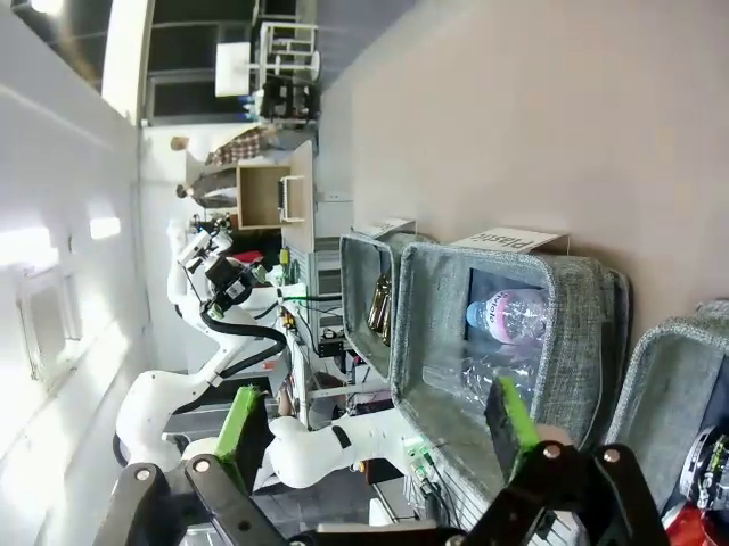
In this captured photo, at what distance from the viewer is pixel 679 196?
0.812 ft

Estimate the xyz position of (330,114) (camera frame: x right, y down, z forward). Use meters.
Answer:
(-0.363, -1.794, 4.168)

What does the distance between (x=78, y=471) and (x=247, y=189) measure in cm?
275.5

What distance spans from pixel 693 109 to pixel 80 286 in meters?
4.172

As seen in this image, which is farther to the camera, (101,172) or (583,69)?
(101,172)

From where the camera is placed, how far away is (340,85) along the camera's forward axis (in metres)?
3.813

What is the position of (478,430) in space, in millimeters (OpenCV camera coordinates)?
(135, 176, 458)

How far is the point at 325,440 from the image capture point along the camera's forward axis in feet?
2.924

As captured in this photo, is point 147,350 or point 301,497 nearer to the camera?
point 301,497

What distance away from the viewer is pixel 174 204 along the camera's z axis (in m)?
4.801

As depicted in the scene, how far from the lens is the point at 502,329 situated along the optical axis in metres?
0.393

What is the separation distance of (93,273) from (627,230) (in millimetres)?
4336

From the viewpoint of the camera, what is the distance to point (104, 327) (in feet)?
12.085

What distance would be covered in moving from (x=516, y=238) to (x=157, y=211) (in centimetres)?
524.6

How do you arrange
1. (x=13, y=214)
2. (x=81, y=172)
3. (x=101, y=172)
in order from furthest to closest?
1. (x=101, y=172)
2. (x=81, y=172)
3. (x=13, y=214)

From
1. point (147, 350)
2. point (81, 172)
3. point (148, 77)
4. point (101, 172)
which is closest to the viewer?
point (81, 172)

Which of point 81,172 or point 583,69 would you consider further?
point 81,172

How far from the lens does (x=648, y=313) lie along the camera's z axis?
0.939ft

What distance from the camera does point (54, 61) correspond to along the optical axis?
94.69 inches

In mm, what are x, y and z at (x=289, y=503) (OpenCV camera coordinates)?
(-728, 2145, 3587)

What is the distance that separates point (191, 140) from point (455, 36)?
4838 mm

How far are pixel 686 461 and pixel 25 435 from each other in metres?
3.301

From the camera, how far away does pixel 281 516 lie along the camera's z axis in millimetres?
3403
